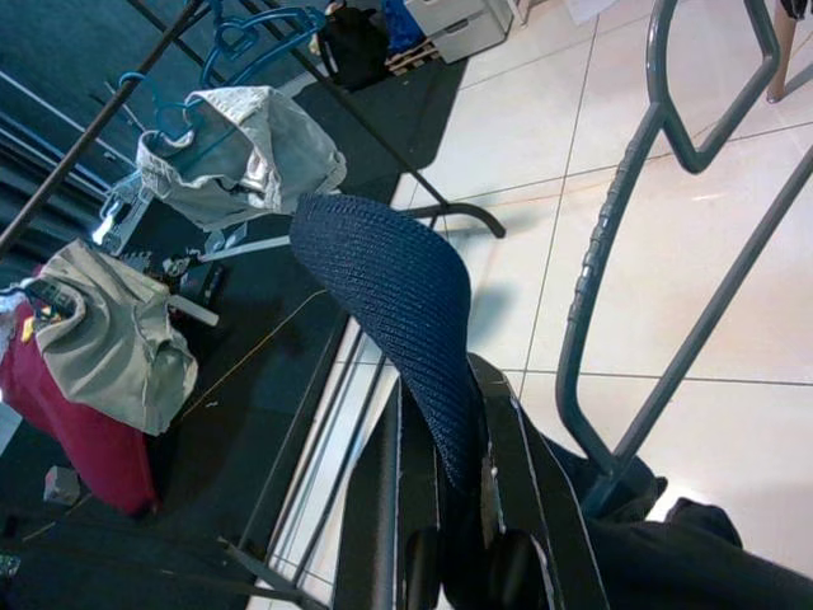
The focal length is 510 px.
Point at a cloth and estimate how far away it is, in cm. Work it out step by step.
Location: (252, 153)
Endpoints: (142, 174), (325, 134)
Apparent size = √((325 − 142)² + (174 − 134)²) = 187 px
True size ≈ 31.4 cm
Depth = focal length × true size / apparent size = 510 × 31.4 / 187 = 85.6 cm
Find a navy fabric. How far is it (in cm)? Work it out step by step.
Location: (390, 272)
Endpoints: (380, 347), (469, 286)
Apparent size = √((469 − 380)² + (347 − 286)²) = 108 px
True size ≈ 1.7 cm
Depth = focal length × true size / apparent size = 510 × 1.7 / 108 = 8.0 cm
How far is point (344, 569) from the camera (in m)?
0.063
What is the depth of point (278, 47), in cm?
93.2
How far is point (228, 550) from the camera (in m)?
1.169
